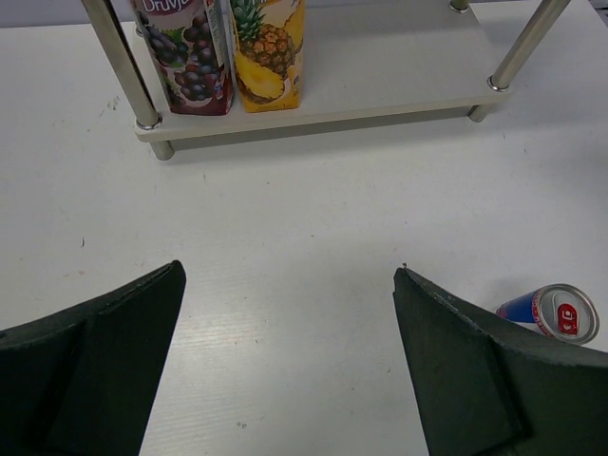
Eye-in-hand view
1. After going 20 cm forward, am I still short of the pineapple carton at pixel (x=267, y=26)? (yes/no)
yes
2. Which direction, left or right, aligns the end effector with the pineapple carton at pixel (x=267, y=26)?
left
